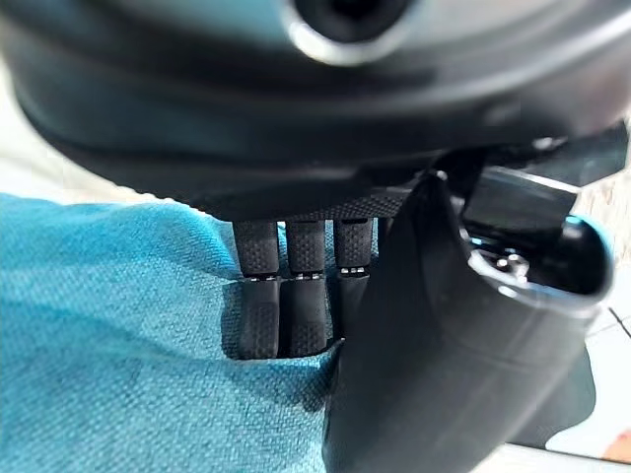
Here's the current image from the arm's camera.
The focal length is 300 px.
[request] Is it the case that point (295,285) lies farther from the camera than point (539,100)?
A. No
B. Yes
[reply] B.
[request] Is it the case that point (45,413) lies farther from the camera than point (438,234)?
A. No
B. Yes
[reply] B.
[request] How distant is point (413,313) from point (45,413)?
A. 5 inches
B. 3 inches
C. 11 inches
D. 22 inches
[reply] A.
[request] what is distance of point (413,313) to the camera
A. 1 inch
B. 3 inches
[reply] B.
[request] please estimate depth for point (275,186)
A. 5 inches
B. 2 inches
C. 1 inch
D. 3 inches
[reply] D.
